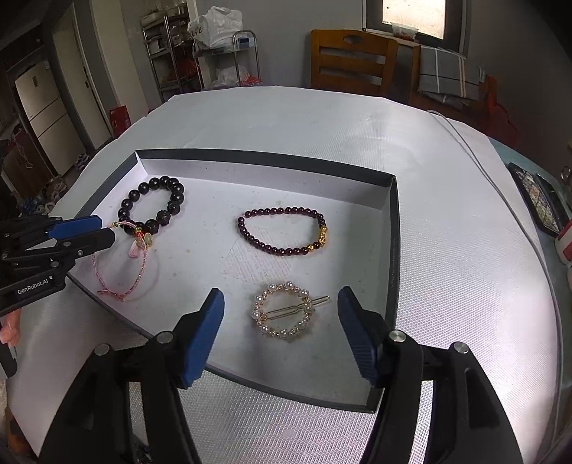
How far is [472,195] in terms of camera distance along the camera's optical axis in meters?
0.213

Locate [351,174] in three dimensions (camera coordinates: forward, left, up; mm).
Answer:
(183, -55, 49)

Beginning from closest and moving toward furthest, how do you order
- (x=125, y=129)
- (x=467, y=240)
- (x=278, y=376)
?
1. (x=278, y=376)
2. (x=467, y=240)
3. (x=125, y=129)

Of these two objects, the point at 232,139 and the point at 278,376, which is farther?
the point at 232,139

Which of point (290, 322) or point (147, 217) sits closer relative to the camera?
point (290, 322)

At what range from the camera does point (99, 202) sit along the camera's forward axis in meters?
0.195

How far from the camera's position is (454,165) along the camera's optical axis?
25.0 centimetres

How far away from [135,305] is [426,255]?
0.247 metres

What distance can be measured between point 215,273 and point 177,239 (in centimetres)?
5.5

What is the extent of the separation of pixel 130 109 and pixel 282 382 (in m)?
2.525

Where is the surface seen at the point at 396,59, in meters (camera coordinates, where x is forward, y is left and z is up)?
(0.717, -0.504, 0.775)

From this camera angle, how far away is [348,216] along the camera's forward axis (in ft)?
0.640

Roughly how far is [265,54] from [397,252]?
4.148 feet

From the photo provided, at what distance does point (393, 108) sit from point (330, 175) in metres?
0.313

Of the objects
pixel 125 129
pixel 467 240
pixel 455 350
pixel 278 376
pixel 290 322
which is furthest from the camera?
pixel 125 129

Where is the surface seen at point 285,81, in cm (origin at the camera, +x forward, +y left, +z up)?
(106.4, -0.1, 83.2)

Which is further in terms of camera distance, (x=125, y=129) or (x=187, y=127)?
(x=125, y=129)

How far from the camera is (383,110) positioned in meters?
0.354

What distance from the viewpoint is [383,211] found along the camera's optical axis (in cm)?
19.0

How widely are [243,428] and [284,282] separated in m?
0.106

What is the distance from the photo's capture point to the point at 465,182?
22.8cm

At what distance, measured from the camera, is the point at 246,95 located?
422 mm

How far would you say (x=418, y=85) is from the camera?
2.358ft
